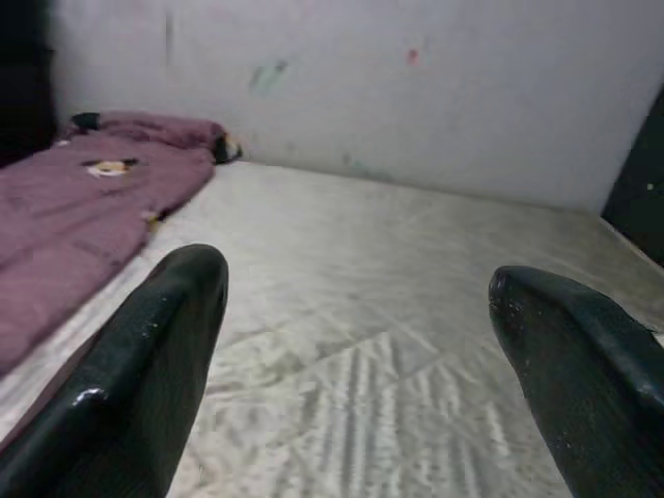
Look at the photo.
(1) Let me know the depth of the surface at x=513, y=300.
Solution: 9.3 cm
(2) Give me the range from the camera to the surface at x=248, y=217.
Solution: 100.7 cm
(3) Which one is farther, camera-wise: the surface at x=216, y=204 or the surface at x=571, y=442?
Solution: the surface at x=216, y=204
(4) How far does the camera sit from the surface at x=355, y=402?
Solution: 57.0 cm
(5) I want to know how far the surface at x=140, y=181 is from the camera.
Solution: 104.3 cm
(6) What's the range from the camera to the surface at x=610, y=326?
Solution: 6.7 cm
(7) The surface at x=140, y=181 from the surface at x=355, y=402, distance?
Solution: 78.7 cm
